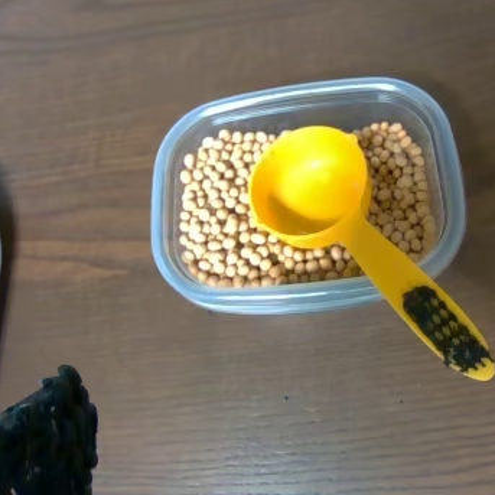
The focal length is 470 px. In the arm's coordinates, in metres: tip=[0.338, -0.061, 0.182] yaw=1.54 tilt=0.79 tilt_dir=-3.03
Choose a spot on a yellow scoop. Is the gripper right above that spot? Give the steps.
Yellow scoop: at (309, 191)
Where the gripper would land: (354, 405)
Gap right in the picture ≈ -0.021 m
Gap up in the picture ≈ 0.114 m
Picture right, in the arm's axes = (cos(yaw), sin(yaw)) = (cos(1.54), sin(1.54)) = (0.031, 1.000)
Picture up, in the arm's axes = (-sin(yaw), cos(yaw)) = (-1.000, 0.031)
Move = gap right × picture right + gap up × picture up = -0.021 × (0.031, 1.000) + 0.114 × (-1.000, 0.031) = (-0.115, -0.017) m
Goal = tip + move = (0.338, -0.061) + (-0.115, -0.017) = (0.223, -0.078) m
Distance to move = √((-0.115)² + (-0.017)²) = 0.116 m
Lined up (within 0.02 m)? 0.116 ≥ 0.02, so no
